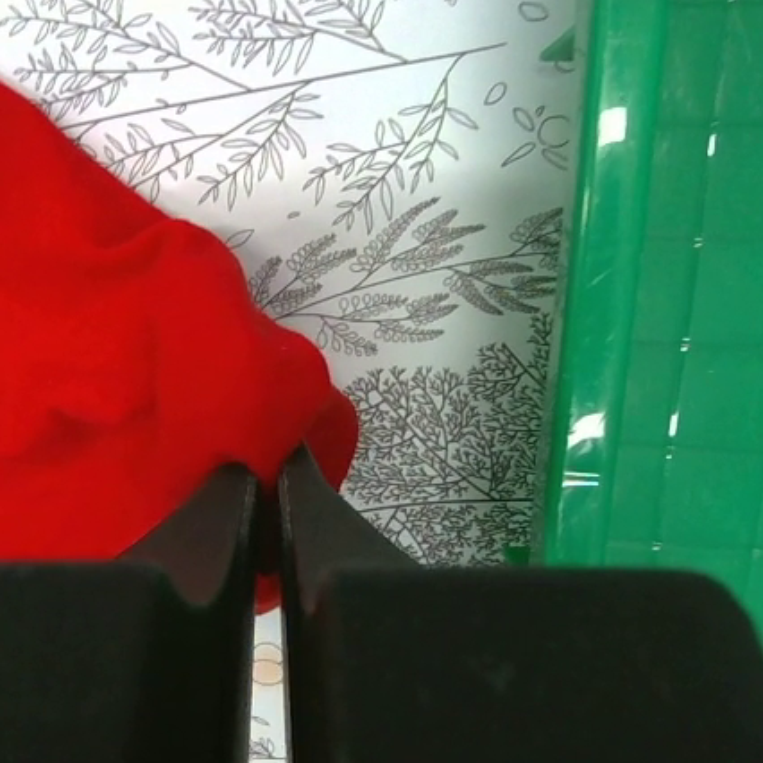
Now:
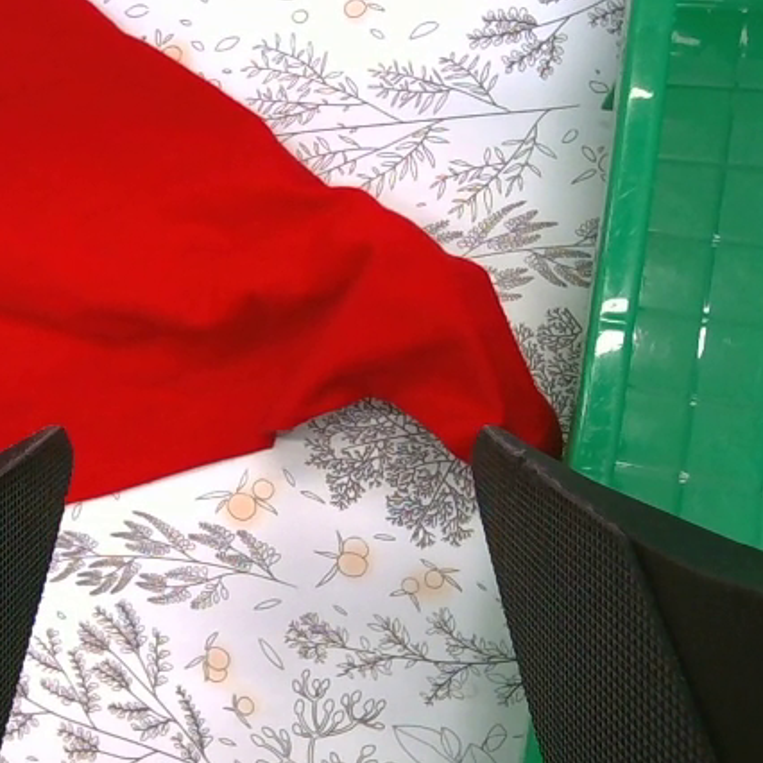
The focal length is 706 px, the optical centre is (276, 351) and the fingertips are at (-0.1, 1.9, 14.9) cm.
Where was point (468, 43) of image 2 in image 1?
out of view
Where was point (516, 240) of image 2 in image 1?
[431, 256]
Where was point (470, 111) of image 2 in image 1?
[348, 66]
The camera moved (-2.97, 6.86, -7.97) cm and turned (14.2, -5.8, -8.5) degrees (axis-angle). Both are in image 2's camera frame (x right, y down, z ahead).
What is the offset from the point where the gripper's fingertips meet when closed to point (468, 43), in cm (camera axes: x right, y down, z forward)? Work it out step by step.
Same point in image 1: out of view, so can't triangulate
Depth by eye ≈ 26.8 cm
Right of the camera = (x − centre x) × depth / focal length = (468 − 276) × 26.8 / 706 = 7.3 cm
Down from the camera = (y − centre y) × depth / focal length = (43 − 351) × 26.8 / 706 = -11.7 cm
Offset = (right, down, depth) − fingertips = (7.3, -11.7, 26.8) − (-0.1, 1.9, 14.9) = (7.4, -13.6, 11.9) cm
Between the fingers? no
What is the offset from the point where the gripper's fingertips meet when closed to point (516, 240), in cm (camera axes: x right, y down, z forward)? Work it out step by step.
Same point in image 1: (431, 256)
Lens distortion: small
Without the rotation = (431, 256) rotated by (-14.2, 5.8, 8.5) degrees = (508, 461)
Disparity in y = 461 − 240 = 221 px
Pixels from centre = 461 − 351 = 110 px
Depth = (focal length × move down − pixels from centre × move ahead) / disparity = (706 × 6.86 − 110 × (-7.97)) / 221 = (4843.16 − (-876.7)) / 221 = 5719.86 / 221 = 25.9 cm
Right of the camera = (x − centre x) × depth / focal length = (516 − 276) × 25.9 / 706 = 8.8 cm
Down from the camera = (y − centre y) × depth / focal length = (240 − 351) × 25.9 / 706 = -4.1 cm
Offset = (right, down, depth) − fingertips = (8.8, -4.1, 25.9) − (-0.1, 1.9, 14.9) = (8.9, -6.0, 11.0) cm
Between the fingers? no
